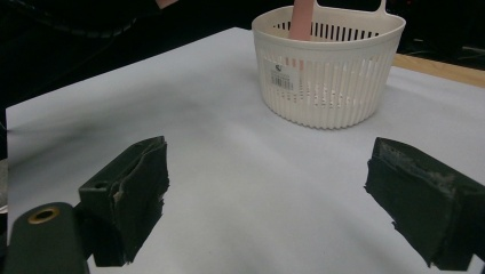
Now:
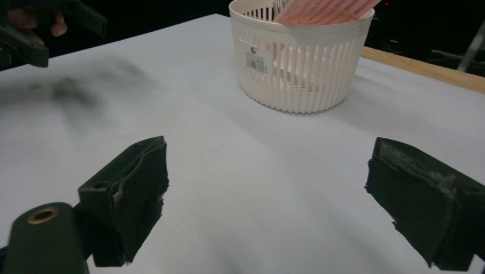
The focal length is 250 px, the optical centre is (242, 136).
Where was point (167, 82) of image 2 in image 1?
[192, 100]
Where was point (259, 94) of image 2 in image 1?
[284, 110]
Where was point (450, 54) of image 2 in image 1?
[481, 49]
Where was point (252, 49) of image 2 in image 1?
[277, 67]
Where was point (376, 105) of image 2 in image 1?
[410, 117]
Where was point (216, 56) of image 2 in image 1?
[239, 70]
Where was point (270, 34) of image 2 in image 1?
[296, 52]
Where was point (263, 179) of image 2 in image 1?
[294, 201]
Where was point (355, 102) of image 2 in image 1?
[386, 114]
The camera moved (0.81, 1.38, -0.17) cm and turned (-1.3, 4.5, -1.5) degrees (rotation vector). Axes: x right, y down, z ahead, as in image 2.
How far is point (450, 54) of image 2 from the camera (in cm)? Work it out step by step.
Match in image 1: (481, 49)
Lens distortion: small
With the camera's turn undone = (481, 49) rotated by (1.3, -4.5, 1.5) degrees = (450, 54)
Parallax in x = 450 - 450 = 0 px, too small to triangulate
Estimated depth: about 149.5 cm
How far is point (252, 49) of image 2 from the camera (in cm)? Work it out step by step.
Match in image 1: (277, 67)
Lens distortion: small
With the camera's turn undone = (277, 67) rotated by (1.3, -4.5, 1.5) degrees = (259, 62)
Parallax in y = 62 - 49 = 13 px
Pixels from centre = 62 - 136 = -74 px
Depth = (focal length * move down - pixels from centre * move ahead) / parallax = (250 * 1.38 - (-74) * (-0.17)) / 13 = (345 - 12.58) / 13 = 332.42 / 13 = 25.6 cm
